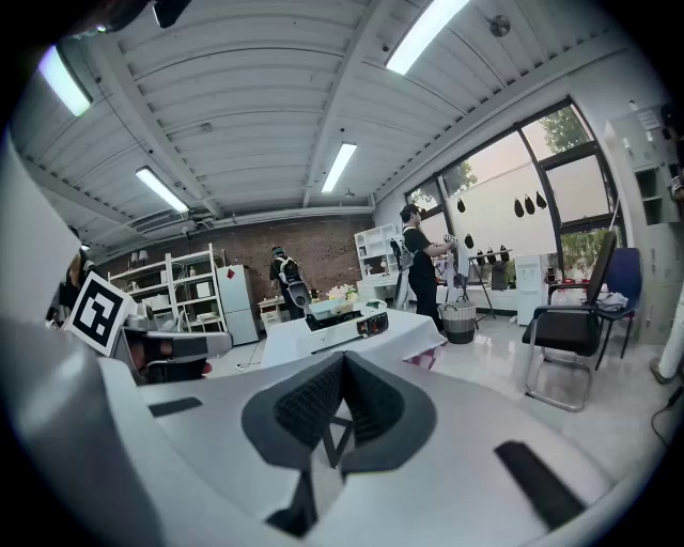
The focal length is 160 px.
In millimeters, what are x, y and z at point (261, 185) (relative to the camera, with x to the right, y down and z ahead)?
(-1632, -1719, 2688)

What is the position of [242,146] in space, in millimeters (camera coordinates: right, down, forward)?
(-1414, -1738, 1639)

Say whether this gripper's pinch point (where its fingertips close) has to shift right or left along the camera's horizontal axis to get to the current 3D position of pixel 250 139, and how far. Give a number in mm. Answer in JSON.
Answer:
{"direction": "left", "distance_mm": 1242}

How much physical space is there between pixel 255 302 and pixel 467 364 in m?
3.83

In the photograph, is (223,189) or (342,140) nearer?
(342,140)

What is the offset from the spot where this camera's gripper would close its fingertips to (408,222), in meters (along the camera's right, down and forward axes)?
(0.714, -0.634, 1.603)

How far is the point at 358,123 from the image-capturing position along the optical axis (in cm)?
170.4

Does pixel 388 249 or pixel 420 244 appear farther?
pixel 388 249

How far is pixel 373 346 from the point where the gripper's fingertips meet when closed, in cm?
48.3

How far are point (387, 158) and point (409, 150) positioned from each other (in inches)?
17.19

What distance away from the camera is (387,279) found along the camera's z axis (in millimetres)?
3496

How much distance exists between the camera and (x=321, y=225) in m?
3.97

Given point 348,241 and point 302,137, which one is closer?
point 302,137

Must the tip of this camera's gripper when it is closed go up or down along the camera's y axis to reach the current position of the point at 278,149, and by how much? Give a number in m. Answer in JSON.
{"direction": "up", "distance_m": 1.881}

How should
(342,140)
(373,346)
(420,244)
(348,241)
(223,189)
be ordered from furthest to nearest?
(348,241)
(223,189)
(342,140)
(420,244)
(373,346)

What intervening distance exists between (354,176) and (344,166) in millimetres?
1042

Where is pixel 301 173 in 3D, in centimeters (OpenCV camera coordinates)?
(-82.0, -188.0, 268.0)

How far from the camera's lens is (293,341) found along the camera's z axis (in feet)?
2.33

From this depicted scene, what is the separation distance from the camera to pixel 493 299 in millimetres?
1842

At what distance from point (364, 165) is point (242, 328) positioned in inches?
154.36

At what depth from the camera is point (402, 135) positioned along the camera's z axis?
1.97 m

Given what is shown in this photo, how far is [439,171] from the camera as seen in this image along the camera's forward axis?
2514 millimetres

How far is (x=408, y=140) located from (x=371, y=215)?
2442 mm

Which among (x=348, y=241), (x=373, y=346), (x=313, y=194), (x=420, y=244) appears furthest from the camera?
(x=348, y=241)

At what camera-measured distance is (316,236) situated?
3920 mm

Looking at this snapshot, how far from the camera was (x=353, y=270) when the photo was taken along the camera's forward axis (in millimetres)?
4182

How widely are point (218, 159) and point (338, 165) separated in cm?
178.4
